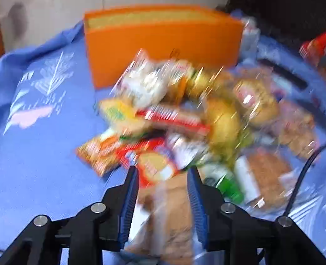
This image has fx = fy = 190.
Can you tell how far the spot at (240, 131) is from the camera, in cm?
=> 20.7 centimeters.
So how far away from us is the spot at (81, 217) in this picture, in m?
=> 0.069 meters.
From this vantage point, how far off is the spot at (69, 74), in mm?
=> 389 millimeters.
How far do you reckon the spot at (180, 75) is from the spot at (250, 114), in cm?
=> 13.0 centimeters.
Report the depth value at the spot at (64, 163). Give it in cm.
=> 22.7 centimeters.
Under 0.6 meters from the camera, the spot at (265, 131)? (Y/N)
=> Y.
